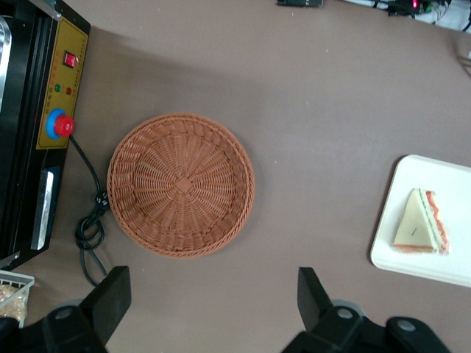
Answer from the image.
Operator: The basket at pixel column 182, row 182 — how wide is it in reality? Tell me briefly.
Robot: 289 millimeters
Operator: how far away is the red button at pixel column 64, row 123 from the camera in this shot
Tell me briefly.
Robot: Approximately 521 millimeters.
